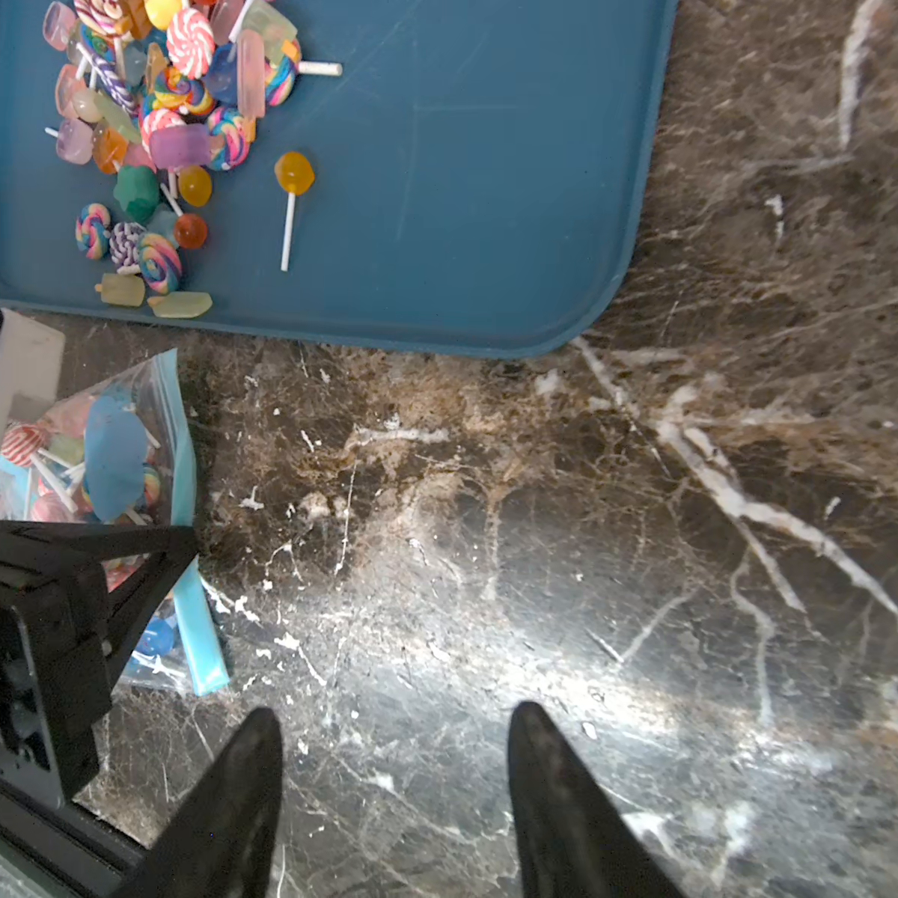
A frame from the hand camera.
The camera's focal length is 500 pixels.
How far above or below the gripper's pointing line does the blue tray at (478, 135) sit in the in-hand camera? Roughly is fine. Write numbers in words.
ten centimetres up
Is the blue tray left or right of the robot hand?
right
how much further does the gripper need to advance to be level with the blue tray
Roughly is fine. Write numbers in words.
fifteen centimetres
